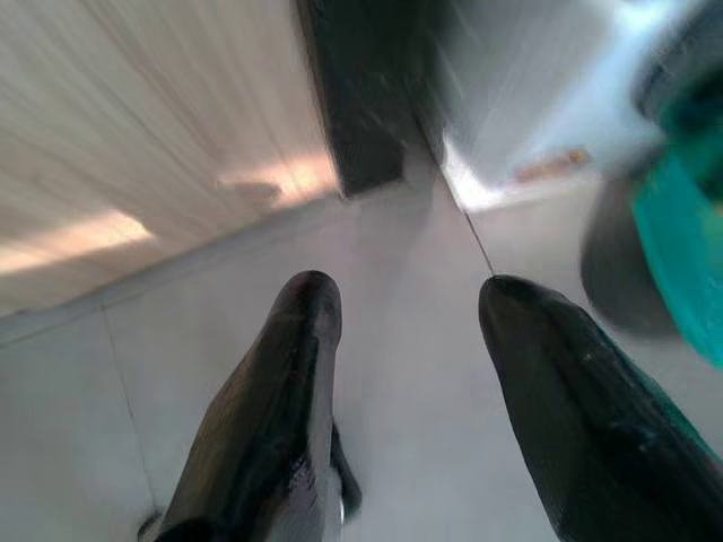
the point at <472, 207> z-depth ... 68.0 cm
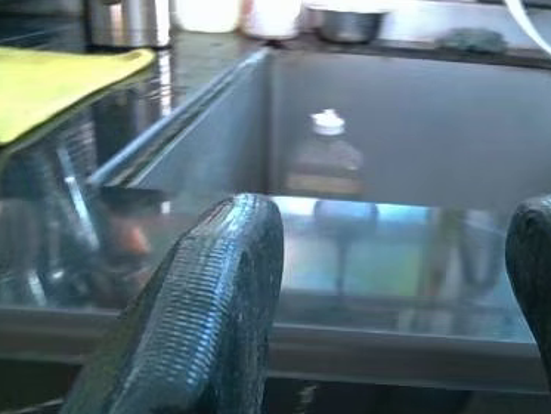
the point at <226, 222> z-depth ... 8.5 cm
